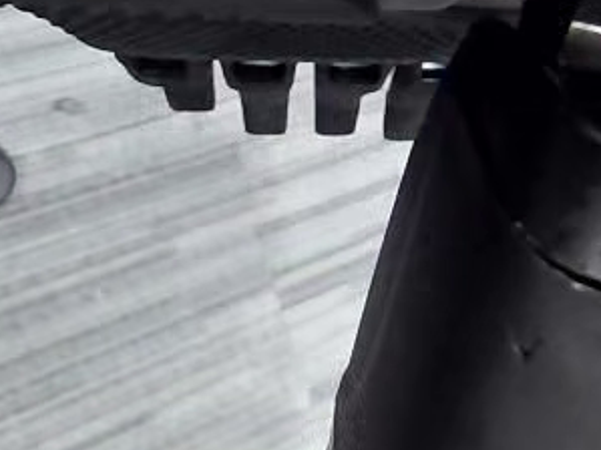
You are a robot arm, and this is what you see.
Operator: Check which of the surface at (167, 75) and the surface at (567, 117) is farther from the camera. Tell me briefly.
Robot: That would be the surface at (167, 75).
Operator: Check which of the surface at (127, 436) and the surface at (559, 422) is farther from the camera. Tell me briefly.
Robot: That would be the surface at (127, 436).
Operator: Check which of the surface at (314, 342) and the surface at (33, 282) is farther from the camera. Tell me briefly.
Robot: That would be the surface at (314, 342).
Operator: Measure the surface at (314, 342) to the surface at (33, 282), straight line. (Unit: mm) Tell me briefly.
Robot: ~305 mm
Operator: Is the surface at (403, 424) less than 96 mm out from the lens? (yes/no)
Robot: Yes
Operator: What's the spatial distance between the surface at (403, 424) and the surface at (559, 422)? (Unit: mm) Tell me briefly.
Robot: Straight line: 15 mm.
